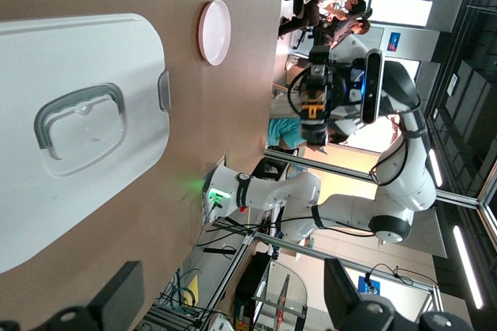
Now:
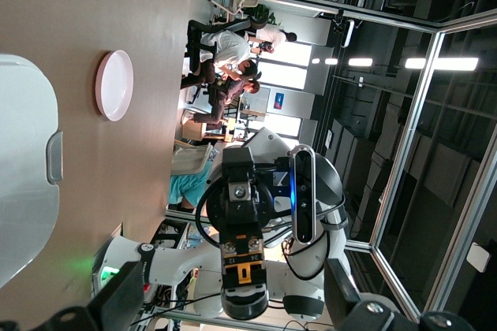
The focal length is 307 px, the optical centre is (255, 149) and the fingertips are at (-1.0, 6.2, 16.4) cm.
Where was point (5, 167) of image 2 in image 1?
[130, 96]
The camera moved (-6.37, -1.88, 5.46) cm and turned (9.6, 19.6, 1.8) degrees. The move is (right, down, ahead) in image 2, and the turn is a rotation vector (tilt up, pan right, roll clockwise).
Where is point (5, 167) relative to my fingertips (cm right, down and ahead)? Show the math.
Same point in image 1: (130, 96)
Lens distortion: small, but the shift is too small to rely on once the turn is undone
Depth ~ 29.0 cm
Right of the camera ~ -23.9 cm
Down from the camera ~ 1.8 cm
From the fingertips = (right, down, depth) - fingertips = (-23.9, 1.8, 29.0) - (-1.0, 6.2, 16.4) = (-22.9, -4.4, 12.6) cm
Would the fingertips close on that exact spot? no
